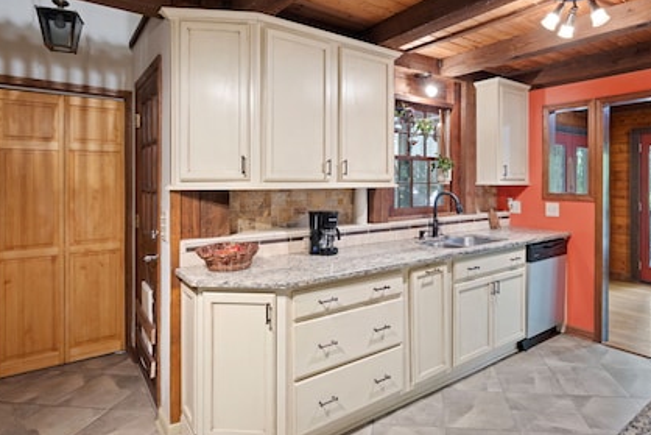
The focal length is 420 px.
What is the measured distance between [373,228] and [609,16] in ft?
6.88

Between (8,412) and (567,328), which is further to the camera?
(567,328)

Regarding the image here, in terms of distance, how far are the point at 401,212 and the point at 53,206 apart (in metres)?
2.55

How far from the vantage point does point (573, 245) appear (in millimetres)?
3502

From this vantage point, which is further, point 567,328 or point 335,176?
point 567,328

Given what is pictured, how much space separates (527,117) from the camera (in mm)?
3725

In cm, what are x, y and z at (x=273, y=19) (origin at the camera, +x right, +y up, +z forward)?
(-28, 110, 228)

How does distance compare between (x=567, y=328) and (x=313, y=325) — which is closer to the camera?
(x=313, y=325)

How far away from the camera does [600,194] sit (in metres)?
3.24

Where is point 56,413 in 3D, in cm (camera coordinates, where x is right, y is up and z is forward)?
(-154, -113, 286)

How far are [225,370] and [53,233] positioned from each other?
1.94m

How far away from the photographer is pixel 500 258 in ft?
9.97

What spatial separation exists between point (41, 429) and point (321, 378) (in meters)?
1.62

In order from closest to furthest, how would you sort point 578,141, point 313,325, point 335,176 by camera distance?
point 313,325, point 335,176, point 578,141

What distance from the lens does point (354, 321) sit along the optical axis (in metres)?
2.35

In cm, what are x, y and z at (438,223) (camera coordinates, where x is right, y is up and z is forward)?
(97, -5, 344)

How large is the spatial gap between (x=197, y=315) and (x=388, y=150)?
5.09 ft

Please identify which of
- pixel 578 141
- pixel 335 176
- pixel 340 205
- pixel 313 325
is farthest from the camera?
pixel 578 141

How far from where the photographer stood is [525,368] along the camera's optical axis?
3017 mm

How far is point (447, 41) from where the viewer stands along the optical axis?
9.66ft

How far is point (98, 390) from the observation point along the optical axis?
10.2ft

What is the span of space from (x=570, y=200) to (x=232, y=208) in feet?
9.42

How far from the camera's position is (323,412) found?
229 cm
